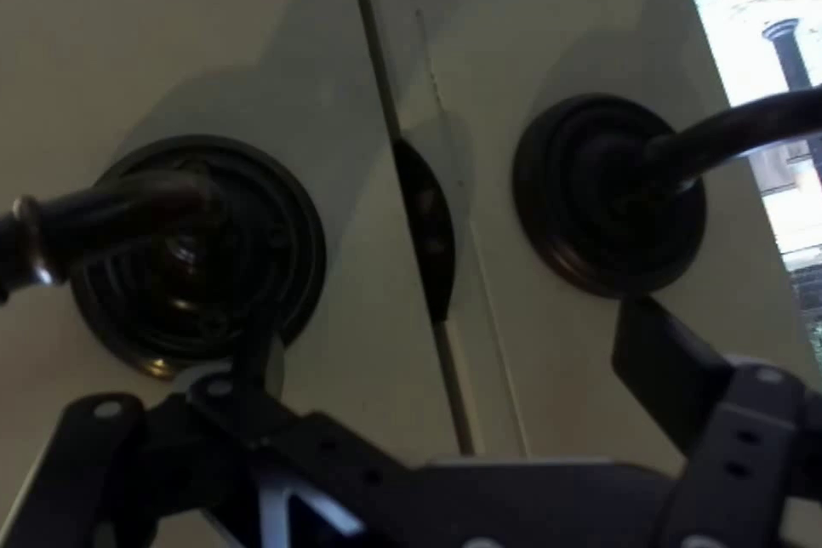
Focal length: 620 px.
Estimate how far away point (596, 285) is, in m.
0.194
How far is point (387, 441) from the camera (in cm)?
17.3
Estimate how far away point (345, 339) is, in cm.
17.7
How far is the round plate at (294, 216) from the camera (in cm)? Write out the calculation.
True size ~ 6.7 cm
Opposite edges: (72, 285), (318, 214)
Apparent size = sqrt((318 - 72)**2 + (285 - 214)**2) = 256 px
Distance = focal length * true size / apparent size = 620 * 6.7 / 256 = 16.2 cm
